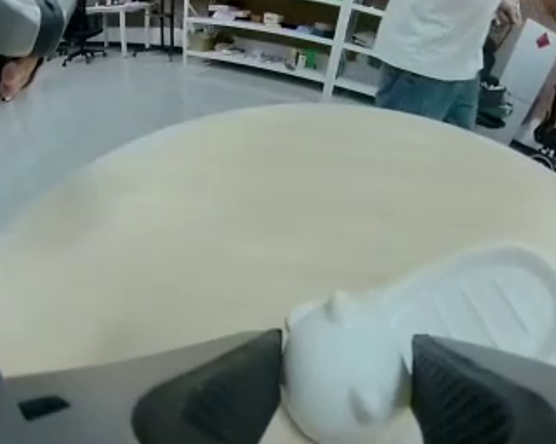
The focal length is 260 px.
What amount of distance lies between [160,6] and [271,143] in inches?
183.92

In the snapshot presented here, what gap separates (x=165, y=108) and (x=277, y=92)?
1.196 metres

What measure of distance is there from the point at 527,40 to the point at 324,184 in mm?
3479

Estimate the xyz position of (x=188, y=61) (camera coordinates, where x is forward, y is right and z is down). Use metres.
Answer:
(3.302, -1.319, -2.146)

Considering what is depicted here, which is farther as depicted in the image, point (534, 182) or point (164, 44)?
point (164, 44)

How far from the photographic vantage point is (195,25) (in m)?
3.159

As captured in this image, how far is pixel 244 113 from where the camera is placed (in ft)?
1.208

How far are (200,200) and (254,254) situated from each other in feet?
0.258

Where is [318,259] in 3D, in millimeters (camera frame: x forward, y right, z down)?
(209, 32, 30)

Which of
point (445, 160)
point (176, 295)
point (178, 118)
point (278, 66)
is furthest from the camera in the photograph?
point (278, 66)

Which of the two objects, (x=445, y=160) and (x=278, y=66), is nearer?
(x=445, y=160)

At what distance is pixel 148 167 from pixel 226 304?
7.06 inches

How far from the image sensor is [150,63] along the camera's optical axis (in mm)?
3212

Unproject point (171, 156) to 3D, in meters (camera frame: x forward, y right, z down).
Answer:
(0.290, -0.120, -0.070)

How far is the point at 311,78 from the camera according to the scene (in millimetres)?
2989

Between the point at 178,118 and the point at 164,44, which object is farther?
the point at 164,44

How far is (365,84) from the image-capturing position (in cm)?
314.2

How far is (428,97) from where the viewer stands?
62.8cm

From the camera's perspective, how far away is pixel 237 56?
3121mm

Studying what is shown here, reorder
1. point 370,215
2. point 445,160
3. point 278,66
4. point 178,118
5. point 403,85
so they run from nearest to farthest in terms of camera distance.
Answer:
point 370,215 → point 445,160 → point 403,85 → point 178,118 → point 278,66

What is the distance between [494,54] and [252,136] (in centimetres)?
350.9

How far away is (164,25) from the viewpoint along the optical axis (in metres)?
3.479

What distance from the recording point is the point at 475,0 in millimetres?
405
